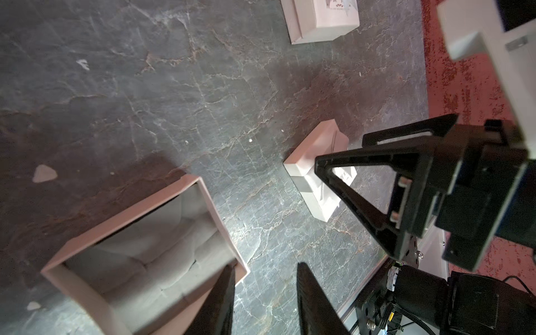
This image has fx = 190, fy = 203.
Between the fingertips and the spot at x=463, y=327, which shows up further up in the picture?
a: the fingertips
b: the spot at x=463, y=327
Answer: a
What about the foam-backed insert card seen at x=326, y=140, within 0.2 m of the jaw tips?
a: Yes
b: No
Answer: a
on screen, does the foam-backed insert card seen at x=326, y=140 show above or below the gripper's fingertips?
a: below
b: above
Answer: b
